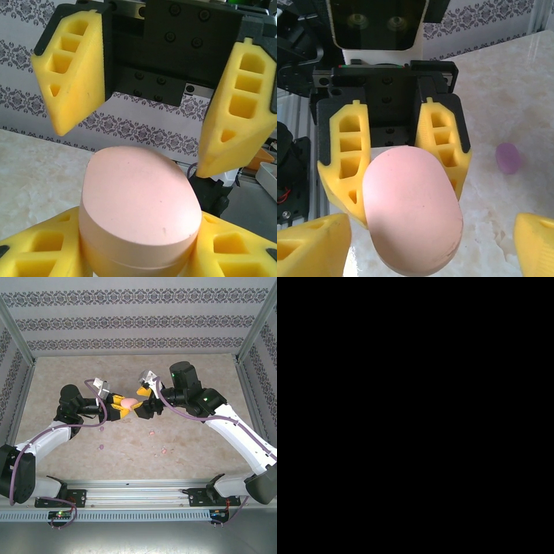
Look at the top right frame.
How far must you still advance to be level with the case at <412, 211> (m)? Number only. 0.006
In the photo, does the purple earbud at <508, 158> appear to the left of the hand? no
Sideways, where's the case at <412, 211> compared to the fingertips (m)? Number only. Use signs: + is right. -0.009
